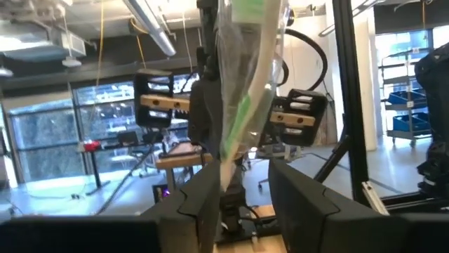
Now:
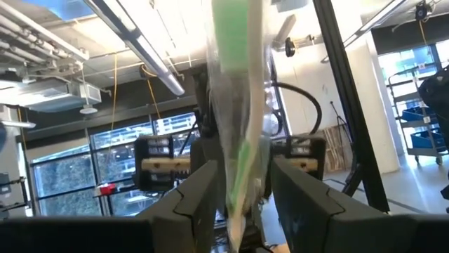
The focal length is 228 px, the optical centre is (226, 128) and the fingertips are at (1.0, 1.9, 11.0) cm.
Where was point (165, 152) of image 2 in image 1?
[164, 89]
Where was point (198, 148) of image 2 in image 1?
[199, 91]
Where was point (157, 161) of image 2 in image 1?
[156, 99]
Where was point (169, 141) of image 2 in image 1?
[169, 80]
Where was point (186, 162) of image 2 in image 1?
[185, 103]
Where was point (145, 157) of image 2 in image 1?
[144, 93]
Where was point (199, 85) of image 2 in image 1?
[208, 21]
